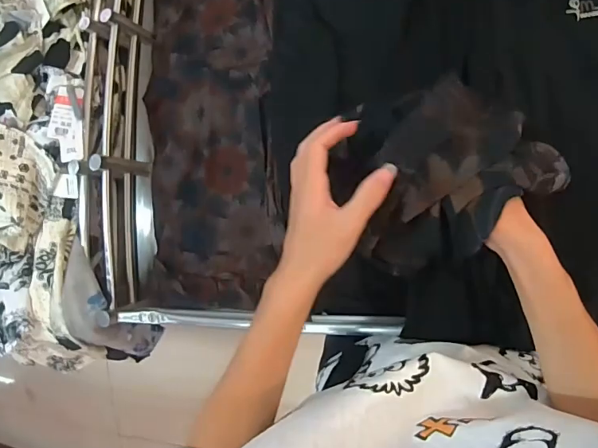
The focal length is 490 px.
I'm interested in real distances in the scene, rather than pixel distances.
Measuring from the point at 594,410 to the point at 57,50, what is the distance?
0.895 metres

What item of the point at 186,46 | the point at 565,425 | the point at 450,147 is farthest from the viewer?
the point at 186,46

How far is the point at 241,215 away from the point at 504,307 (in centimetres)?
41.1

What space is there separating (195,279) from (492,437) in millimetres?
542

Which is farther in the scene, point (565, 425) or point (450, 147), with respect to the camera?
point (450, 147)

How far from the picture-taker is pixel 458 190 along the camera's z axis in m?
0.395

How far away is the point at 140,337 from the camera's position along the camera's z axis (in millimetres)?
782

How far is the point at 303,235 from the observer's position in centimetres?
42.6

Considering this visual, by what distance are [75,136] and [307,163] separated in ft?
1.537

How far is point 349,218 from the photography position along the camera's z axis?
1.366 feet

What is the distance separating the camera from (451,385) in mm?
420

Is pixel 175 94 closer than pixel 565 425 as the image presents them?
No

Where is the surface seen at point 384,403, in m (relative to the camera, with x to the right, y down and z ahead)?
(0.071, 0.153, 0.393)

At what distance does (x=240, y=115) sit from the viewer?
2.495ft

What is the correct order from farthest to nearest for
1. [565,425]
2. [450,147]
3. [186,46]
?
[186,46] > [450,147] > [565,425]

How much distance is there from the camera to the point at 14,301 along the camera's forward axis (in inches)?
27.61

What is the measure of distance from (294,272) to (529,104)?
0.420 m

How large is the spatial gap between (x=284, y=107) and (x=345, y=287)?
0.286 metres

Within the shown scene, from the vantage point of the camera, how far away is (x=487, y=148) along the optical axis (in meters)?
0.403

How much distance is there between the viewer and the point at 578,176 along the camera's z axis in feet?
1.881

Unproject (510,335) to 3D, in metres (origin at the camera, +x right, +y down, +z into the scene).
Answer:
(0.253, 0.136, 0.541)

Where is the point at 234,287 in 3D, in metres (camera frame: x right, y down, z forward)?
(-0.102, 0.099, 0.760)

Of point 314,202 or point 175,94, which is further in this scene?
point 175,94
